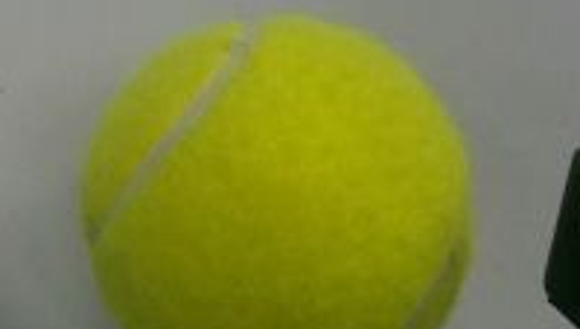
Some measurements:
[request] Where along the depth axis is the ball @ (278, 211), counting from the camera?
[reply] ~8.2 cm
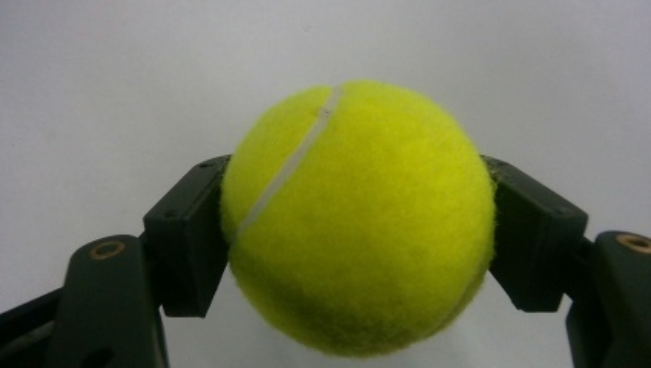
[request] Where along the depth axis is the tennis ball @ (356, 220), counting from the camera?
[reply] ~6.7 cm
